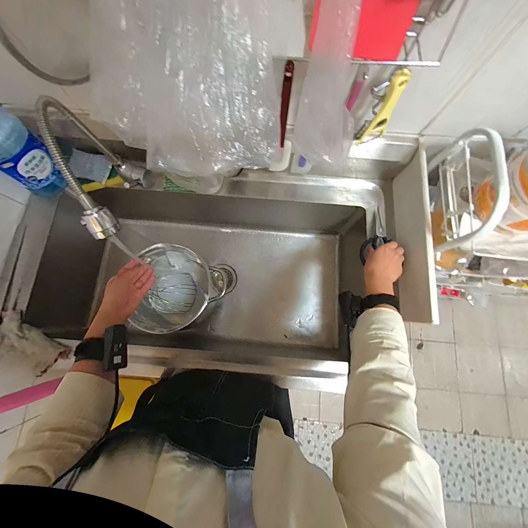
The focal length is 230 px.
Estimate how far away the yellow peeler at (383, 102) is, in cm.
41.4
